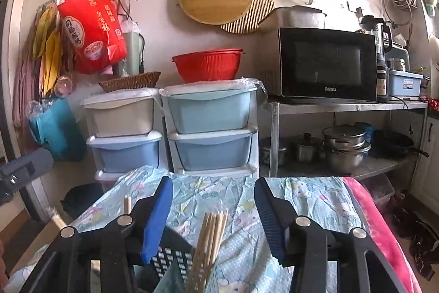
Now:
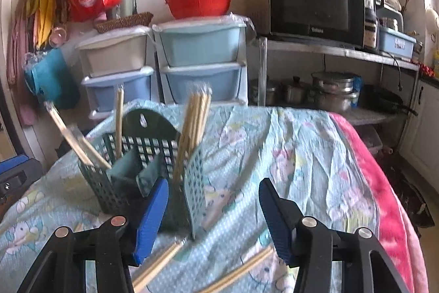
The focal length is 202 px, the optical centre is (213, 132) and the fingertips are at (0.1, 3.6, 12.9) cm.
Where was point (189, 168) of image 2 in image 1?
[205, 282]
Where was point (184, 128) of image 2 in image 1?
[200, 244]
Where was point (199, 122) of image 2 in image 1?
[216, 240]
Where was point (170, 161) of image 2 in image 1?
[184, 270]
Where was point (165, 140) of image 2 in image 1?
[179, 251]
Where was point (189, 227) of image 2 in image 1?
out of view
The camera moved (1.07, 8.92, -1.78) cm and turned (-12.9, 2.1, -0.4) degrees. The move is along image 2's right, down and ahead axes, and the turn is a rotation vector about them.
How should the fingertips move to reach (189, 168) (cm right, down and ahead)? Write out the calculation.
Match in image 1: (205, 282)
Lens distortion: too large to triangulate
Estimated depth ≈ 22.0 cm
Right of the camera = (x - centre x) · depth / focal length = (189 - 213) · 22.0 / 202 = -2.6 cm
Down from the camera = (y - centre y) · depth / focal length = (168 - 132) · 22.0 / 202 = 3.9 cm
Offset = (right, down, depth) - fingertips = (-2.6, 3.9, 22.0) - (0.1, 3.6, 12.9) = (-2.7, 0.3, 9.1) cm
Between the fingers? no
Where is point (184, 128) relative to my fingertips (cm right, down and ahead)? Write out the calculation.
Match in image 1: (200, 244)
Lens distortion: too large to triangulate
Estimated depth ≈ 25.6 cm
Right of the camera = (x - centre x) · depth / focal length = (184 - 213) · 25.6 / 202 = -3.7 cm
Down from the camera = (y - centre y) · depth / focal length = (128 - 132) · 25.6 / 202 = -0.5 cm
Offset = (right, down, depth) - fingertips = (-3.7, -0.5, 25.6) - (0.1, 3.6, 12.9) = (-3.8, -4.1, 12.7) cm
Between the fingers? no
